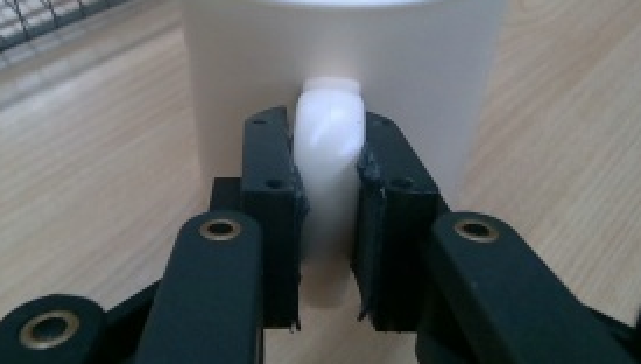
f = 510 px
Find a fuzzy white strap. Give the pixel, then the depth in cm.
Not found
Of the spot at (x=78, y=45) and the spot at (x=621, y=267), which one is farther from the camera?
The spot at (x=78, y=45)
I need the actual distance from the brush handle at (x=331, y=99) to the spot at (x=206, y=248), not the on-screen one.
Not in this picture
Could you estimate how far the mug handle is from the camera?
About 8.9 cm
